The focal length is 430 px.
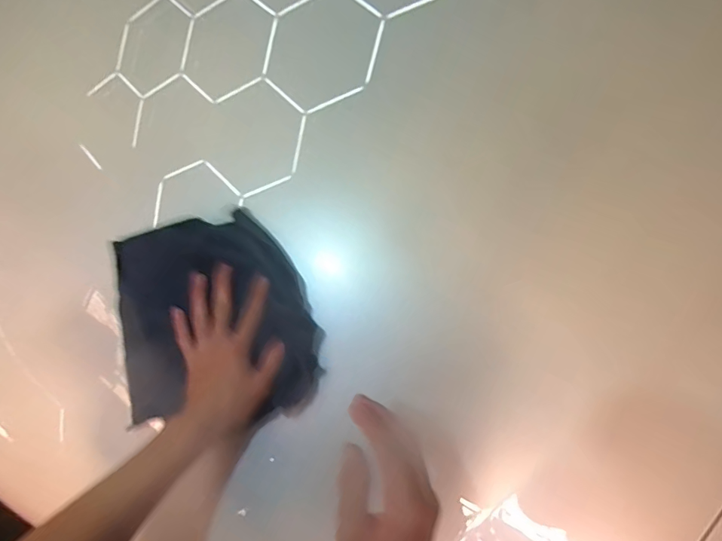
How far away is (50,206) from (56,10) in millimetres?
608

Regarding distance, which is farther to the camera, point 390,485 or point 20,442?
point 20,442

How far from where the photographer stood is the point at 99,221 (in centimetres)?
157.4

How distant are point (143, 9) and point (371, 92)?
0.847 m

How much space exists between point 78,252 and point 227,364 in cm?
141.9

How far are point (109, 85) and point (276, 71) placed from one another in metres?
0.655

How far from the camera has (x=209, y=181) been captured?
1616 millimetres

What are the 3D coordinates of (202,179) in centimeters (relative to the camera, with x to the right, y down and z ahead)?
(-59.3, -34.0, 159.0)

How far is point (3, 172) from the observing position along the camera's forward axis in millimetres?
1255

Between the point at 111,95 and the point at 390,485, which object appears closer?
the point at 390,485

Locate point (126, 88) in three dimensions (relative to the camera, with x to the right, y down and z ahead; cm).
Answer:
(-80.1, -62.3, 145.6)

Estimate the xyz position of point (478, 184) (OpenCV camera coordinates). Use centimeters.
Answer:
(42.6, -31.1, 154.7)

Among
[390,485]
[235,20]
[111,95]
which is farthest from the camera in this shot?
[235,20]

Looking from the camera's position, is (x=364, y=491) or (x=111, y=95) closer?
(x=364, y=491)

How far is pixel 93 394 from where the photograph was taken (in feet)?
5.053

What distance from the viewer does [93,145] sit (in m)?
1.444

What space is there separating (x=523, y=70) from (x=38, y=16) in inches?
59.61

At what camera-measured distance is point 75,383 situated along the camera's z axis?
1.509m

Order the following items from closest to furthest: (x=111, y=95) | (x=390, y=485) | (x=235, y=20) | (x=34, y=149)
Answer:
(x=390, y=485) < (x=34, y=149) < (x=111, y=95) < (x=235, y=20)

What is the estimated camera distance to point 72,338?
59.29 inches

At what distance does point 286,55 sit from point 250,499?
67.93 inches

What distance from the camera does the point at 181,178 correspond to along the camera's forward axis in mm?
1518

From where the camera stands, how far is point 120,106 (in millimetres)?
1436
